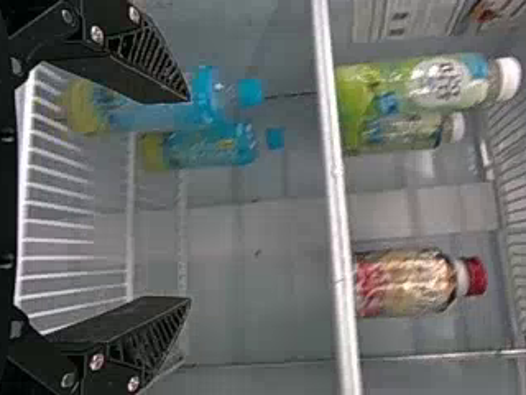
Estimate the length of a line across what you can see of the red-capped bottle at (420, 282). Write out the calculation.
Real span ~ 6.1 cm
Edge pixels: (419, 248), (422, 314)
Span in pixels = sqrt((422 - 419)**2 + (314 - 248)**2) = 66 px
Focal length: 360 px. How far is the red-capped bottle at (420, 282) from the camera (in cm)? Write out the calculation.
Distance = focal length * real span / span in pixels = 360 * 6.1 / 66 = 33.3 cm
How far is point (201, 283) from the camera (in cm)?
63.4
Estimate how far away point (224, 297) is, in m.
0.630
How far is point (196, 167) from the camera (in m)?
0.522
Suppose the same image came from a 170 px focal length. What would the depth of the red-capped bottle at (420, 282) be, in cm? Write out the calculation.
Distance = focal length * real span / span in pixels = 170 * 6.1 / 66 = 15.7 cm
